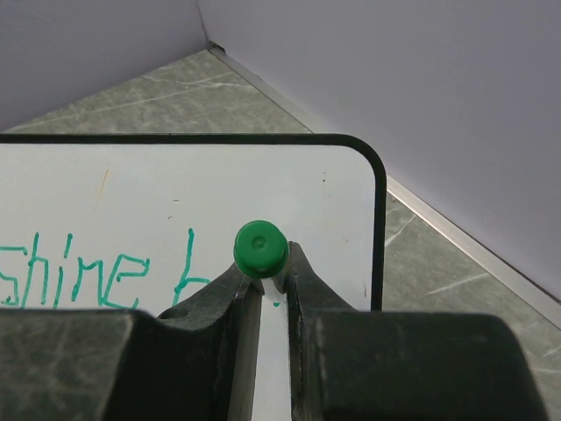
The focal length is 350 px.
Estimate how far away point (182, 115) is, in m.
0.546
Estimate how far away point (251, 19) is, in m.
0.537
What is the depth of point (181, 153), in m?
0.199
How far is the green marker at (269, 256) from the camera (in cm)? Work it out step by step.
Actual size ≈ 1.4 cm
Opposite edges: (250, 275), (286, 240)
Size in the image = √((286 − 250)² + (275 − 240)²) = 50 px
Depth = focal length × actual size ÷ size in the image = 350 × 1.4 ÷ 50 = 9.8 cm
